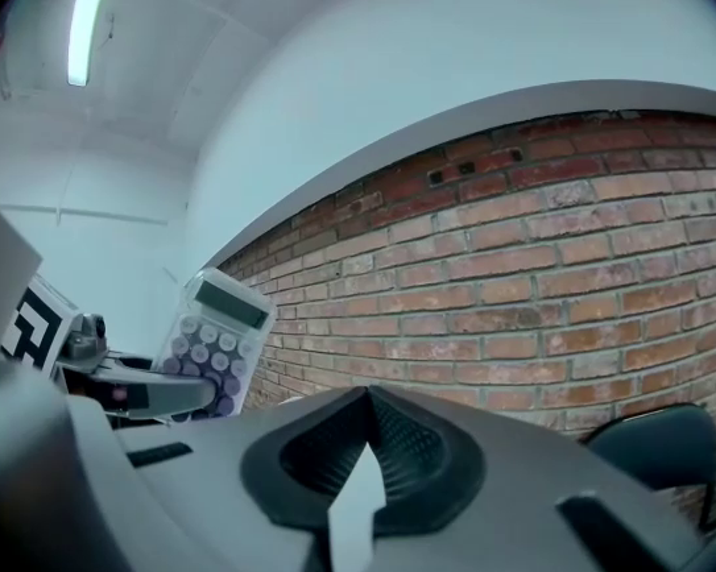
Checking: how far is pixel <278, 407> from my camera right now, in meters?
I'd estimate 0.078 meters.
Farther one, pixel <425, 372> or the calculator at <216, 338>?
I think pixel <425, 372>.
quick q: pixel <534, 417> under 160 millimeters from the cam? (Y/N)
N
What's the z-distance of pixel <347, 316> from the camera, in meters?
Approximately 0.578 meters.
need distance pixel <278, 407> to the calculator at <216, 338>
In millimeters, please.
Roughly 126 millimeters.
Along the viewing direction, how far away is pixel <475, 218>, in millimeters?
About 377 millimeters from the camera.
